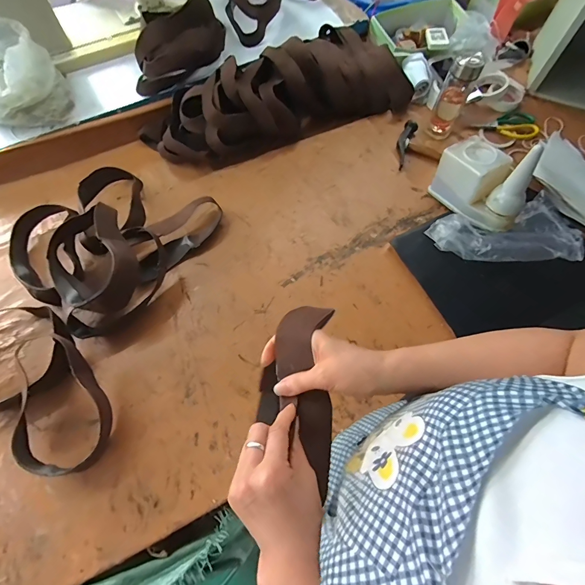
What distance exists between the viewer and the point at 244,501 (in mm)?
294

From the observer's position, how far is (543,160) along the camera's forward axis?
858 mm

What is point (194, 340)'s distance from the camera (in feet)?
2.300

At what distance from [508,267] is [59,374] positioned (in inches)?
36.20

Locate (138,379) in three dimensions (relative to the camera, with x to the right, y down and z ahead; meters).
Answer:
(-0.297, 0.168, 0.661)

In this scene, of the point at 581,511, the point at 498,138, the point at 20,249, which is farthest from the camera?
the point at 498,138

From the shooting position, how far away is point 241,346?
0.693 meters

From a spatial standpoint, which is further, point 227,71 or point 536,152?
point 227,71

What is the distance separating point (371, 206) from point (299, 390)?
0.592m

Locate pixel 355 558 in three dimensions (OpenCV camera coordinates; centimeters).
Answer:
(3.9, 16.7, 21.5)

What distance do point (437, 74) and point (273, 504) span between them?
109.0 cm

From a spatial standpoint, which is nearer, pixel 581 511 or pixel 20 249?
pixel 581 511

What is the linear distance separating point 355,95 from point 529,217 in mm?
510

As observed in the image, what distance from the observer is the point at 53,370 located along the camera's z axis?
23.70 inches

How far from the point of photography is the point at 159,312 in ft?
2.382

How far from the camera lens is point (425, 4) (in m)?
1.026

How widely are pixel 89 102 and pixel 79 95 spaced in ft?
0.090

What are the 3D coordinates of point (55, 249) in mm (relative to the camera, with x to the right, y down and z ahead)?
(-462, -84, 667)

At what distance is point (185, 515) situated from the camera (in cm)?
57.5

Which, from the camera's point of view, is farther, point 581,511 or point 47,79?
point 47,79

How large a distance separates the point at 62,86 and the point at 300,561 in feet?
3.480

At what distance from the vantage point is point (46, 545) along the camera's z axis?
0.560 m

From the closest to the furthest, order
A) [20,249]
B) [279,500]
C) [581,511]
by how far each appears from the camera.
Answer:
[581,511] → [279,500] → [20,249]
